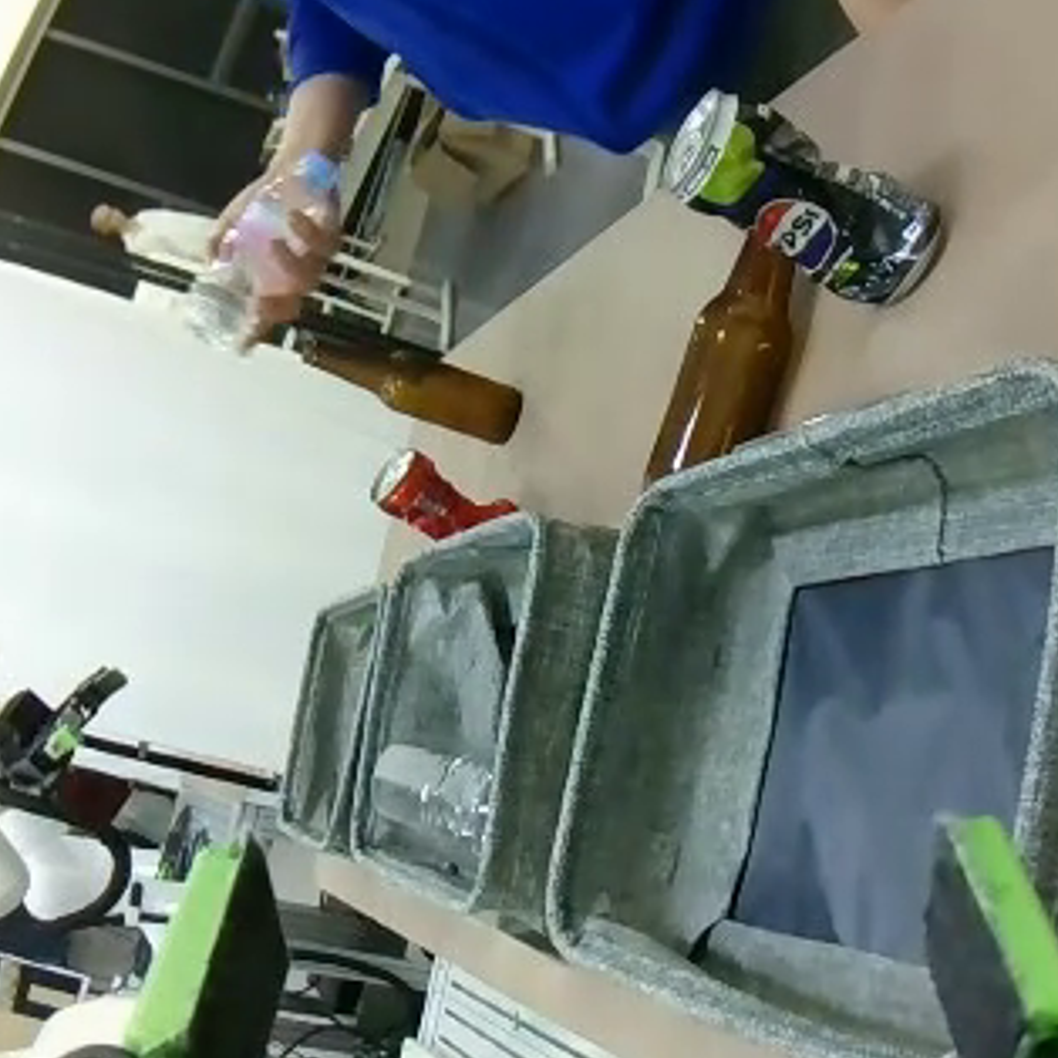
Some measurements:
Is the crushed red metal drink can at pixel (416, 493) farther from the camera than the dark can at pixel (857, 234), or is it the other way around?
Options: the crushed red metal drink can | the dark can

the crushed red metal drink can

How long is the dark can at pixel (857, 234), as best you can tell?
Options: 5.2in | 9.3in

5.2in

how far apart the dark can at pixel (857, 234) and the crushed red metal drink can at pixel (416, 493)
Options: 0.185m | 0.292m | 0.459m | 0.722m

0.459m

